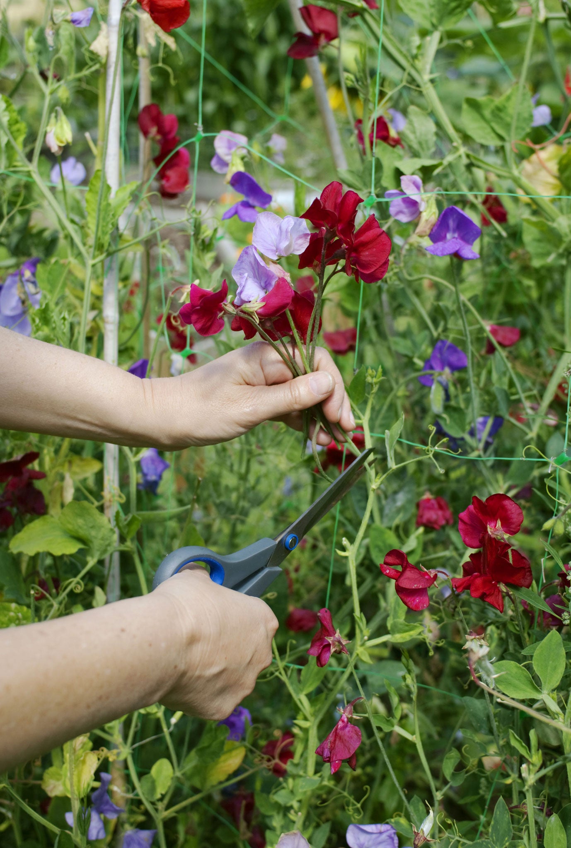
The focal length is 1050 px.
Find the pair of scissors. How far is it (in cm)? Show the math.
Pixel: (261, 551)
Edge pixels: (153, 587), (371, 451)
Span in pixels = √((371 - 153)² + (587 - 451)²) = 257 px
Actual span ≈ 17.9 cm
Distance from the camera = focal length · actual span / span in pixels = 1050 · 17.9 / 257 = 73.1 cm
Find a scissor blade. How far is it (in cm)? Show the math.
Pixel: (320, 506)
Edge pixels: (268, 567), (371, 448)
Span in pixels = √((371 - 268)² + (567 - 448)²) = 157 px
Actual span ≈ 11.2 cm
Distance from the camera = focal length · actual span / span in pixels = 1050 · 11.2 / 157 = 74.9 cm
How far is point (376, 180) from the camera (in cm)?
90.6
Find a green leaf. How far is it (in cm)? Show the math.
Pixel: (45, 538)
Edge pixels: (12, 538), (82, 542)
Span in pixels = √((82 - 12)² + (542 - 538)²) = 70 px
Actual span ≈ 5.7 cm
Distance from the camera = focal length · actual span / span in pixels = 1050 · 5.7 / 70 = 85.5 cm
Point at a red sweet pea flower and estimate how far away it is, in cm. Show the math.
Pixel: (341, 741)
Edge pixels: (332, 773), (355, 698)
Span in pixels = √((355 - 332)² + (773 - 698)²) = 78 px
Actual span ≈ 5.4 cm
Distance from the camera = focal length · actual span / span in pixels = 1050 · 5.4 / 78 = 72.7 cm
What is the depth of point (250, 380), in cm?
75.7
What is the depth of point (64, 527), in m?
0.852
